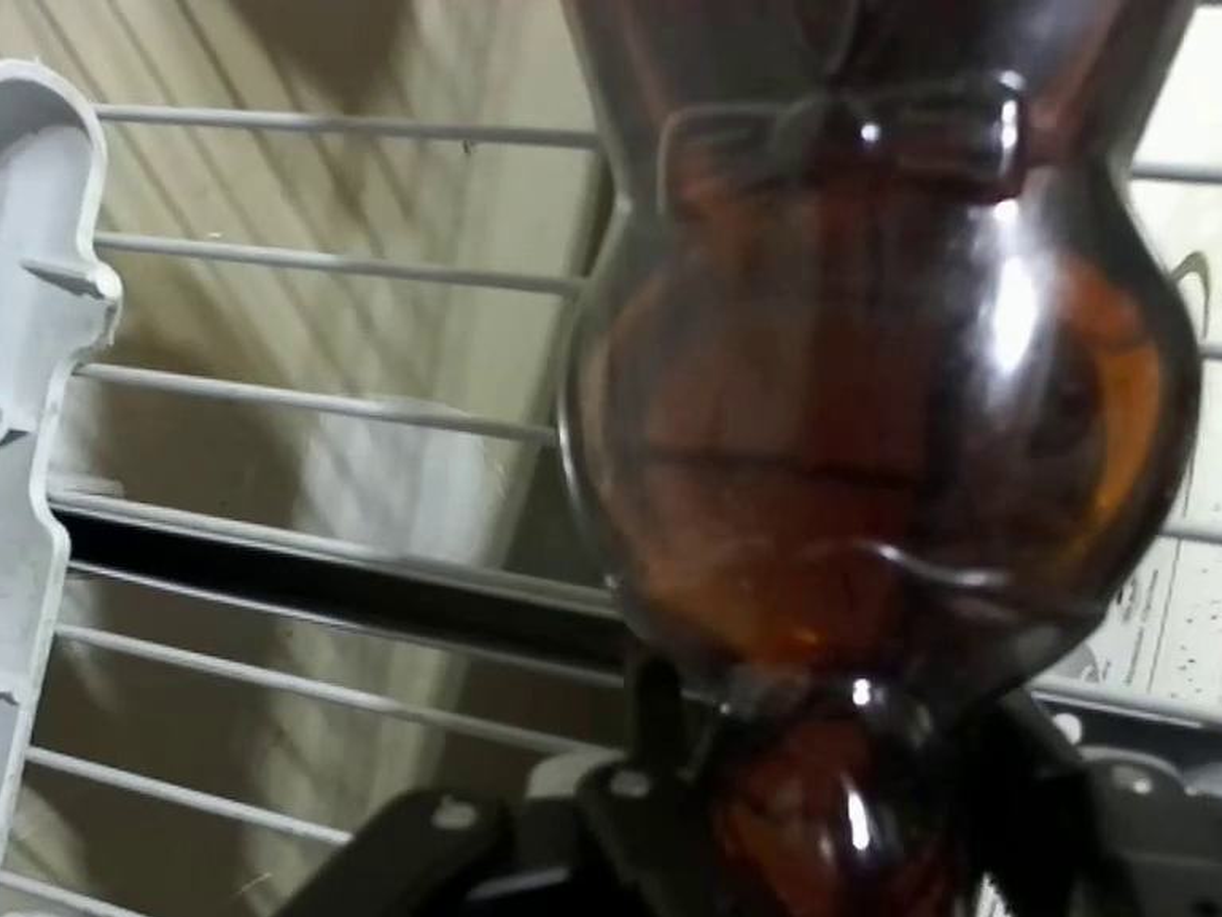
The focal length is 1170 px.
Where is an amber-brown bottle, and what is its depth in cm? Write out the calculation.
Pixel: (885, 387)
Edge pixels: (572, 476), (1179, 476)
Apparent size = 1179 − 572 = 607 px
Physical size ≈ 7.2 cm
Distance = focal length × physical size ÷ apparent size = 1170 × 7.2 ÷ 607 = 13.9 cm
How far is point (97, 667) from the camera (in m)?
0.404
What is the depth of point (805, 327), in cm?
13.2
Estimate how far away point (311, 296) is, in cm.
47.2
